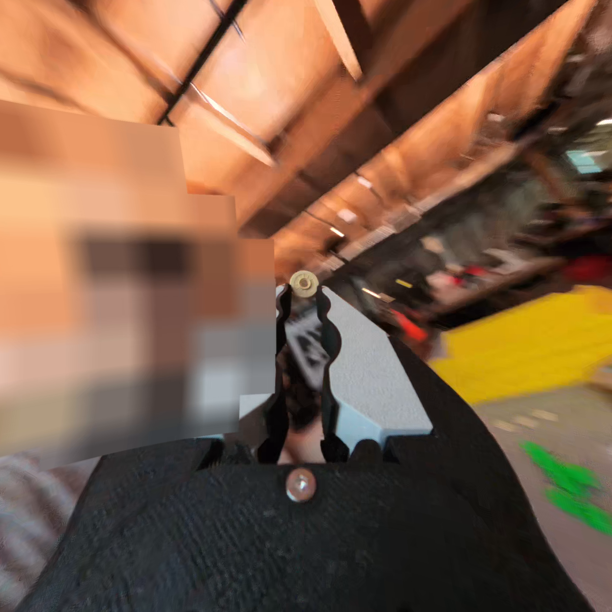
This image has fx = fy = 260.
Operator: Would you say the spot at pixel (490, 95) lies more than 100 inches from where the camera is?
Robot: yes
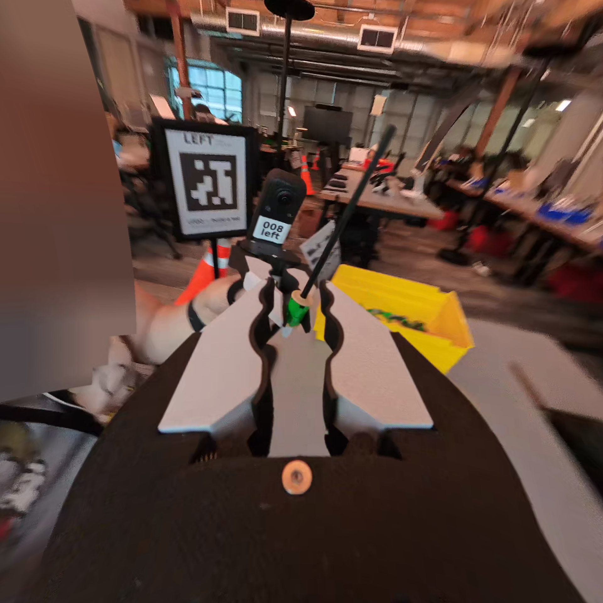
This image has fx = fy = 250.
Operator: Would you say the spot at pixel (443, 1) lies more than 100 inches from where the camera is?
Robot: yes
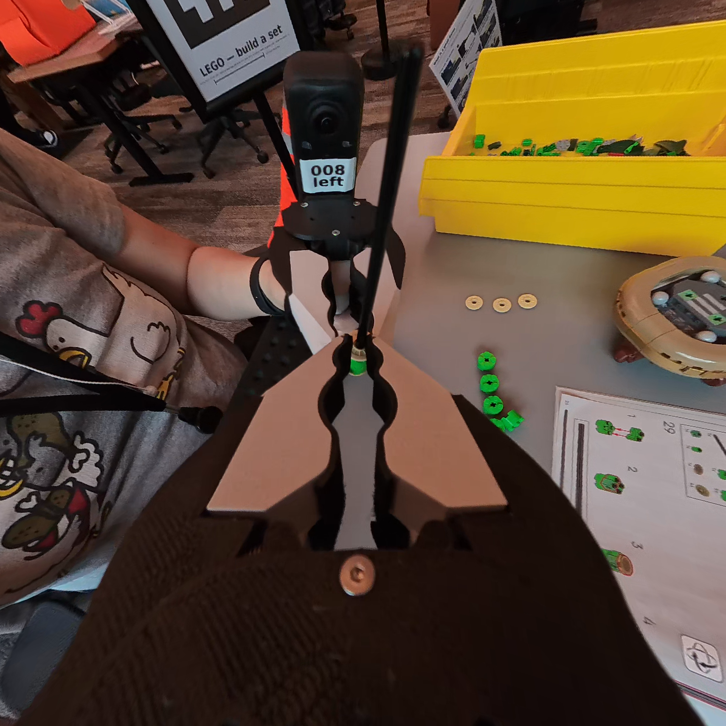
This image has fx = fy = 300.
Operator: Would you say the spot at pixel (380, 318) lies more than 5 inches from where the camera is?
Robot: yes
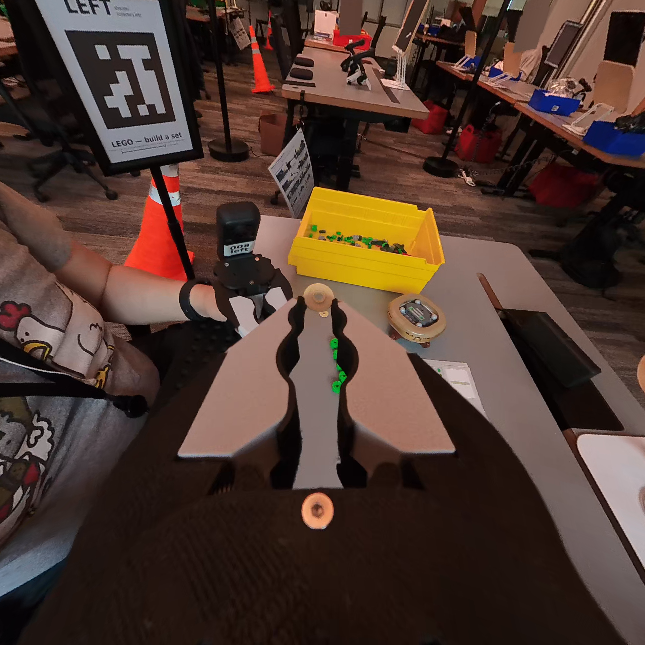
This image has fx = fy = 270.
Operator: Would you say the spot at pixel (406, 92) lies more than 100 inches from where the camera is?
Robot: no
